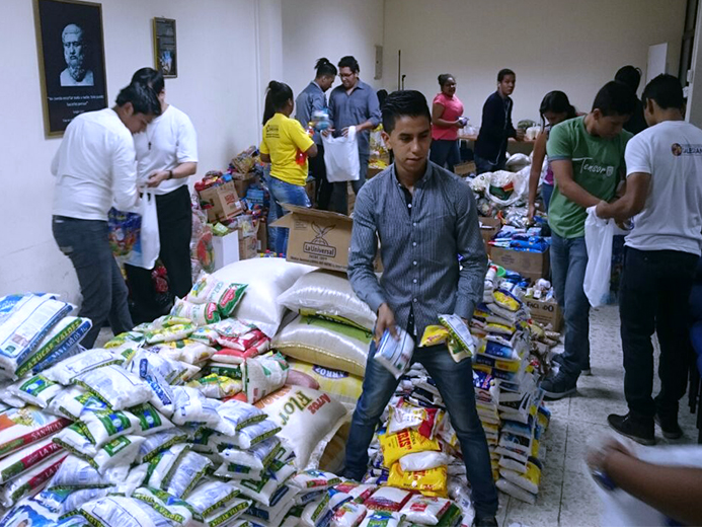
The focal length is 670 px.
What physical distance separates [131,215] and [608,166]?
2.49m

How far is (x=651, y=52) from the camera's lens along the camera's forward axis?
27.5 ft

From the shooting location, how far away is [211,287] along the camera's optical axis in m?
3.34

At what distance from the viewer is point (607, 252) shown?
3070 millimetres

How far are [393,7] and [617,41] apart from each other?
3.33 m

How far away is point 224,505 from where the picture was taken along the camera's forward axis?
6.30 feet

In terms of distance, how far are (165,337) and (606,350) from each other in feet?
8.74

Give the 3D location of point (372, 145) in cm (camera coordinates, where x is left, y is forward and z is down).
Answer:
(-23, 725, -128)

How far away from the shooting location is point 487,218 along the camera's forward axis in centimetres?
589

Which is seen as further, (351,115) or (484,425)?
(351,115)

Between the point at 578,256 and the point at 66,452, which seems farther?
the point at 578,256

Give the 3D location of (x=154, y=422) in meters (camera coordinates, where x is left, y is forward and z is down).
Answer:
(0.58, 1.95, 0.47)

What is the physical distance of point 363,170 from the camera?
6.40 m

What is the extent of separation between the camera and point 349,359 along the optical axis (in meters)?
2.98

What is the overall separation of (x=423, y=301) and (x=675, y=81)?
150 centimetres

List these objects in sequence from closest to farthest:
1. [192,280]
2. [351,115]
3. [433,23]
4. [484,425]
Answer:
[484,425], [192,280], [351,115], [433,23]

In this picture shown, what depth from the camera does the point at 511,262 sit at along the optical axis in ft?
15.5

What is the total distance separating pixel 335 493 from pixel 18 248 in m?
2.47

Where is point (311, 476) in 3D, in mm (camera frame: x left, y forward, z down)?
(132, 2221, 712)

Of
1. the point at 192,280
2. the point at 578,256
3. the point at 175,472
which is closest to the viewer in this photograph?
the point at 175,472

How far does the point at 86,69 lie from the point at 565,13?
7.49 meters

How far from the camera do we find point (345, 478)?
2.61 m

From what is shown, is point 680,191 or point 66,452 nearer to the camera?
point 66,452
